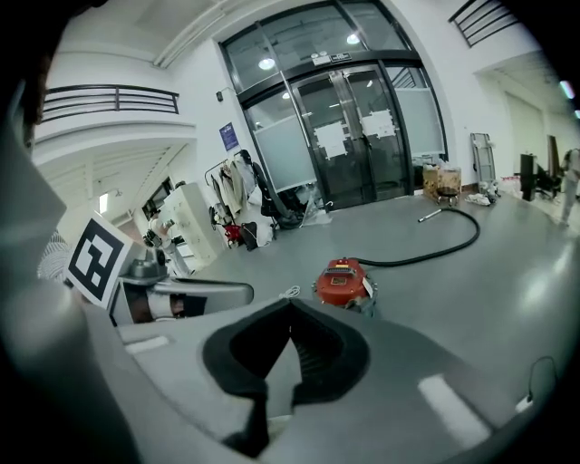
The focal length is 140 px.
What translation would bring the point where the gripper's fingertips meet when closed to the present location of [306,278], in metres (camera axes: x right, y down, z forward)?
(0.157, 0.388, 1.124)

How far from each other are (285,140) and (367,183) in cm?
169.1

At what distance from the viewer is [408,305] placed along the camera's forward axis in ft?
2.134

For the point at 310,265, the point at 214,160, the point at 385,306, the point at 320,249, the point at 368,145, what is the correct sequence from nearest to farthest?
the point at 385,306 < the point at 310,265 < the point at 320,249 < the point at 368,145 < the point at 214,160

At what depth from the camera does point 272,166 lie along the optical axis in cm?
250.4

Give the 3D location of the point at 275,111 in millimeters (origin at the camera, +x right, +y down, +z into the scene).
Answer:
(-271, -2202, 2038)

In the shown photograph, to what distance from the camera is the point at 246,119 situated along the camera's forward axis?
2156 mm

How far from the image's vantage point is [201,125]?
6.758ft

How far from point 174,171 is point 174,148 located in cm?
64.9

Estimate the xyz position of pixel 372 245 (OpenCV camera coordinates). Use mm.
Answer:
(861, 146, 1321)

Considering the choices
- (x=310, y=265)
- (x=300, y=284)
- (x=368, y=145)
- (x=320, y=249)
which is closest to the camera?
(x=300, y=284)

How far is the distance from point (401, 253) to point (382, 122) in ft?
7.233

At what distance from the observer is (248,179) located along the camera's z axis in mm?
2036

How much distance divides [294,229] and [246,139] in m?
1.825

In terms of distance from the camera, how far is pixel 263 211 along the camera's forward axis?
2.137 meters

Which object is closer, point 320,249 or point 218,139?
point 320,249

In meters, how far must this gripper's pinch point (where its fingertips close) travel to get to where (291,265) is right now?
1.424

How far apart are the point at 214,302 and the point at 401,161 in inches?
117.93

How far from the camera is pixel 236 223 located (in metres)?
2.454

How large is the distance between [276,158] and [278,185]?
53.0 cm

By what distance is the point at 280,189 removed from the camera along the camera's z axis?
2.683 m

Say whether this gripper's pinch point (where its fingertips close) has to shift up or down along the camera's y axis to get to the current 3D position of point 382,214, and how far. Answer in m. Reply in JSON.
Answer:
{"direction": "up", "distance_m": 0.310}

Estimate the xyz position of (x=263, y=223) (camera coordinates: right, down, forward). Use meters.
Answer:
(-0.471, -0.138, 2.316)

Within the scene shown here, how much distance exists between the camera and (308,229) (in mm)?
2185

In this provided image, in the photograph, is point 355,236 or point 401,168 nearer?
point 355,236

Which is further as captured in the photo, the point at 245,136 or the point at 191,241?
the point at 191,241

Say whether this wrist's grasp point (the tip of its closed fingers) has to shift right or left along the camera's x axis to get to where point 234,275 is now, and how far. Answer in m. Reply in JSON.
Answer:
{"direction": "left", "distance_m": 0.733}
